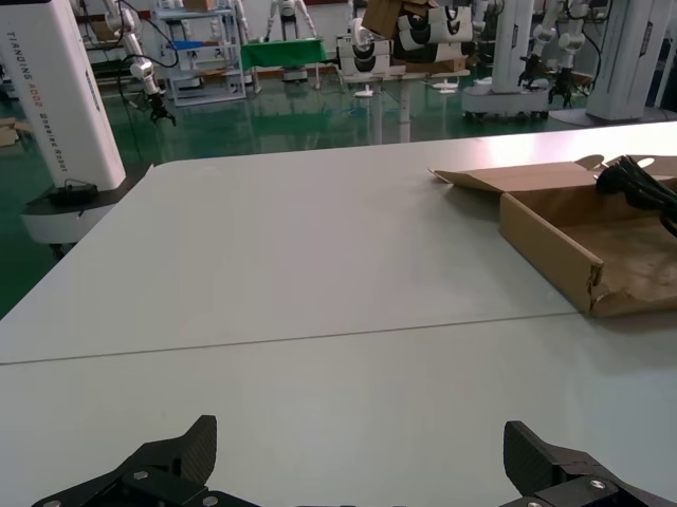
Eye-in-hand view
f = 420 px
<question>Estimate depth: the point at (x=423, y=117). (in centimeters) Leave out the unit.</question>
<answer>379.0</answer>
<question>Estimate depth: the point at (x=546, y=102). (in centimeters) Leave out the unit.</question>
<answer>344.3</answer>
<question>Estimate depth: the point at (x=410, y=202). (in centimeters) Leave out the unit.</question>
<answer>58.9</answer>
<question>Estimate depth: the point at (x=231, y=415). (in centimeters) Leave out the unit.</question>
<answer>29.4</answer>
